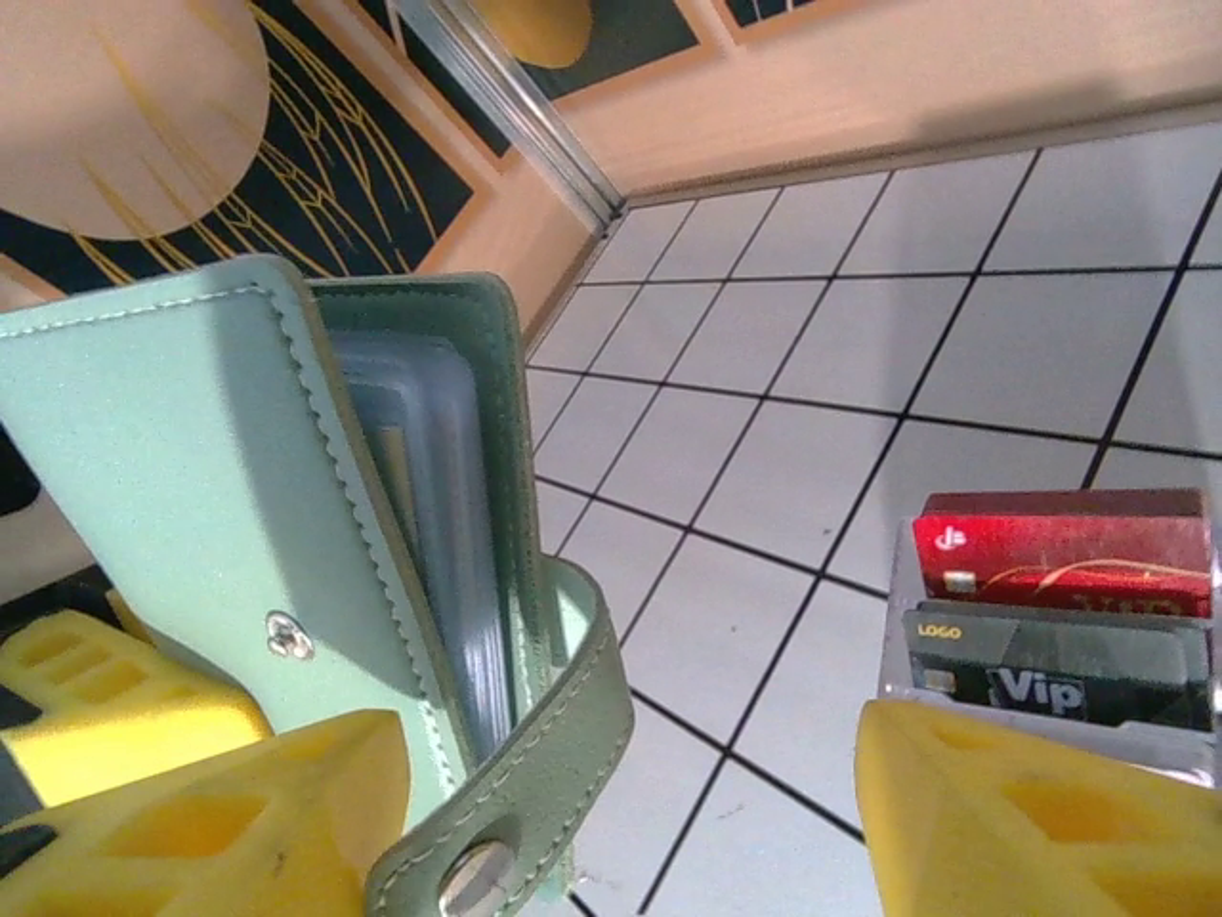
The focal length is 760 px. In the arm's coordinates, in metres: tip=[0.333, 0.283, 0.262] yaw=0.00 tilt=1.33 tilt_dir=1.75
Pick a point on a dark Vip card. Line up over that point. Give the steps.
Dark Vip card: pixel (1051, 679)
Where the gripper would land: below the picture
Error right in the picture: about 0.035 m
Error up in the picture: about 0.089 m
Picture right, in the arm's axes = (cos(yaw), sin(yaw)) = (cos(0.00), sin(0.00)) = (1.000, 0.000)
Picture up, in the arm's axes = (-sin(yaw), cos(yaw)) = (0.000, 1.000)
Move = error right * picture right + error up * picture up = 0.035 * (1.000, 0.000) + 0.089 * (0.000, 1.000) = (0.035, 0.089) m
Goal = tip + move = (0.333, 0.283) + (0.035, 0.089) = (0.368, 0.372) m
Distance to move = sqrt(0.035^2 + 0.089^2) = 0.096 m
Lined up before the move (within 0.02 m)? 0.096 >= 0.02, so no
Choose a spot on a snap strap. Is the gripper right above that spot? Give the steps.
Snap strap: pixel (554, 765)
Where the gripper would land: below the picture
Error right in the picture: about -0.009 m
Error up in the picture: about 0.000 m
Picture right, in the arm's axes = (cos(yaw), sin(yaw)) = (cos(0.00), sin(0.00)) = (1.000, 0.000)
Picture up, in the arm's axes = (-sin(yaw), cos(yaw)) = (0.000, 1.000)
Move = error right * picture right + error up * picture up = -0.009 * (1.000, 0.000) + 0.000 * (0.000, 1.000) = (-0.009, 0.000) m
Goal = tip + move = (0.333, 0.283) + (-0.009, 0.000) = (0.324, 0.283) m
Distance to move = sqrt((-0.009)^2 + 0.000^2) = 0.009 m
Lined up (within 0.02 m)? 0.009 < 0.02, so yes
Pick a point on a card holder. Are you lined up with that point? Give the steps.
Card holder: pixel (172, 497)
Where the gripper would land: below the picture
Error right in the picture: about -0.041 m
Error up in the picture: about 0.029 m
Picture right, in the arm's axes = (cos(yaw), sin(yaw)) = (cos(0.00), sin(0.00)) = (1.000, 0.000)
Picture up, in the arm's axes = (-sin(yaw), cos(yaw)) = (0.000, 1.000)
Move = error right * picture right + error up * picture up = -0.041 * (1.000, 0.000) + 0.029 * (0.000, 1.000) = (-0.041, 0.029) m
Goal = tip + move = (0.333, 0.283) + (-0.041, 0.029) = (0.292, 0.312) m
Distance to move = sqrt((-0.041)^2 + 0.029^2) = 0.050 m
Lined up (within 0.02 m)? 0.050 >= 0.02, so no
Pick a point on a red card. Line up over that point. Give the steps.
Red card: pixel (1060, 554)
Where the gripper would land: below the picture
Error right in the picture: about 0.055 m
Error up in the picture: about 0.118 m
Picture right, in the arm's axes = (cos(yaw), sin(yaw)) = (cos(0.00), sin(0.00)) = (1.000, 0.000)
Picture up, in the arm's axes = (-sin(yaw), cos(yaw)) = (0.000, 1.000)
Move = error right * picture right + error up * picture up = 0.055 * (1.000, 0.000) + 0.118 * (0.000, 1.000) = (0.055, 0.118) m
Goal = tip + move = (0.333, 0.283) + (0.055, 0.118) = (0.388, 0.401) m
Distance to move = sqrt(0.055^2 + 0.118^2) = 0.130 m
Lined up before the move (within 0.02 m)? 0.130 >= 0.02, so no
